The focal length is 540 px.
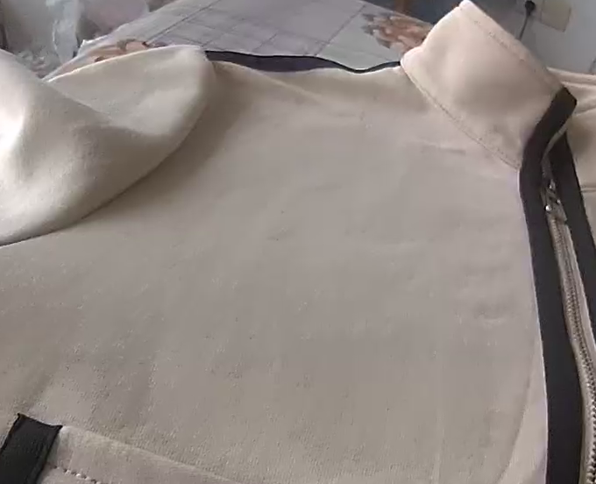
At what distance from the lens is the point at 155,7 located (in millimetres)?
1283

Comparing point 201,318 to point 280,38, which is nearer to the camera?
point 201,318

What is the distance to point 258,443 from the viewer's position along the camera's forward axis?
0.439 feet

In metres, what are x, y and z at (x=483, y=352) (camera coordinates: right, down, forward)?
(0.064, 0.034, 0.172)

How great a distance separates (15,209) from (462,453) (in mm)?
177

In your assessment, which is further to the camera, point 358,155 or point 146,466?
point 358,155

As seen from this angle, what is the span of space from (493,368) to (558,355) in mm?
35

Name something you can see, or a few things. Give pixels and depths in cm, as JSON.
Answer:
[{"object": "jacket", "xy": [249, 269], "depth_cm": 18.2}]

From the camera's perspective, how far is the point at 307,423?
5.55 inches

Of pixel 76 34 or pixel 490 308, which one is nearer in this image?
pixel 490 308

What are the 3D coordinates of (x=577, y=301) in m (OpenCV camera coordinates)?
(0.121, 0.018, 0.209)

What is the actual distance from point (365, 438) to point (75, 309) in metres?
0.095

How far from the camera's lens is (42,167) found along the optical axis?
19.4 centimetres

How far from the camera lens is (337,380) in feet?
0.499

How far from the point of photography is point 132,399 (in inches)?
5.37

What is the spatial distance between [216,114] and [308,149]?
4.9 centimetres

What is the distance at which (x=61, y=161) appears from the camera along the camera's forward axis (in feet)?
0.637

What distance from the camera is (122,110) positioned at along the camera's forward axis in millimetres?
237
